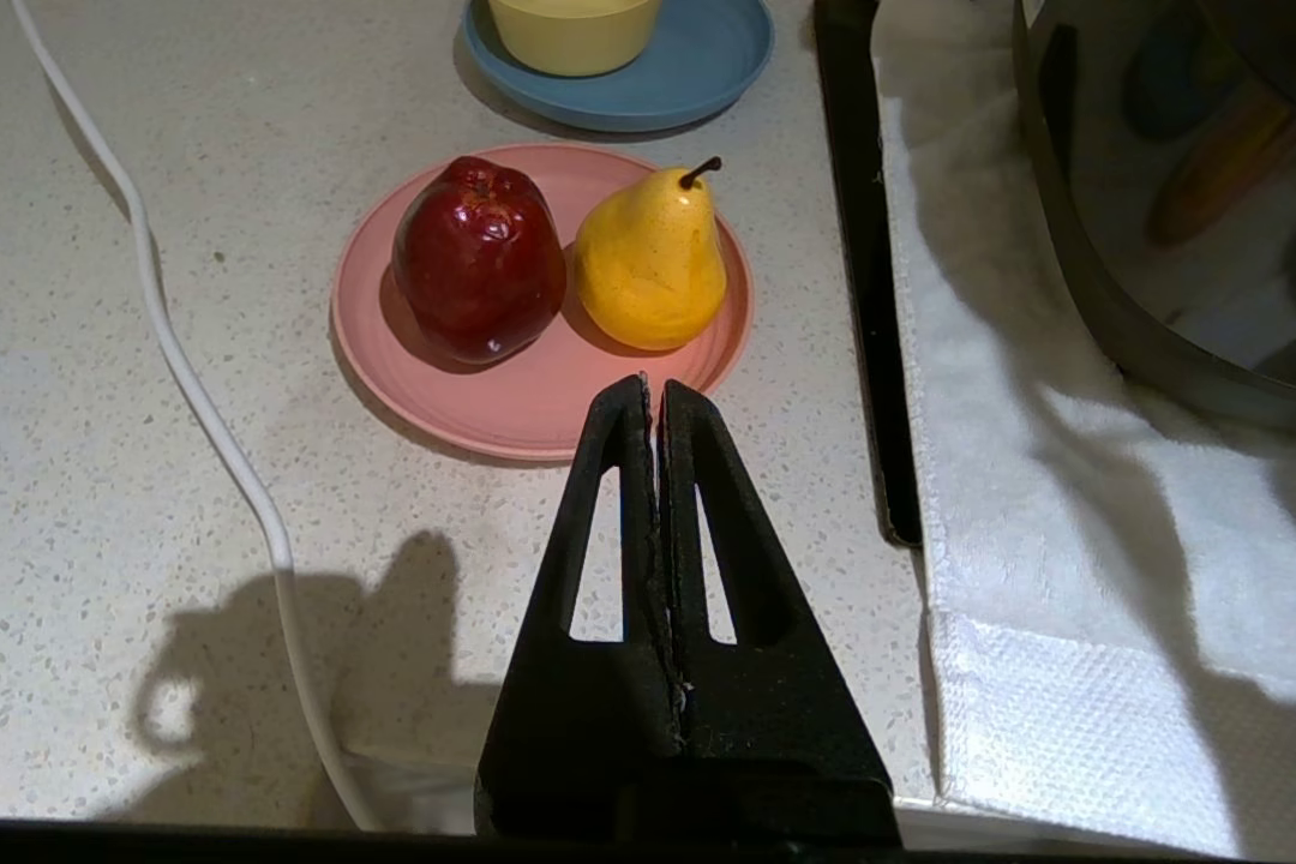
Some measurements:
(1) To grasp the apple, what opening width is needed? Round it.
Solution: The physical width of the apple comes out to 7 centimetres.
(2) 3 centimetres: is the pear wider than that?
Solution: yes
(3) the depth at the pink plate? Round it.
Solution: The scene depth at the pink plate is 34 centimetres.
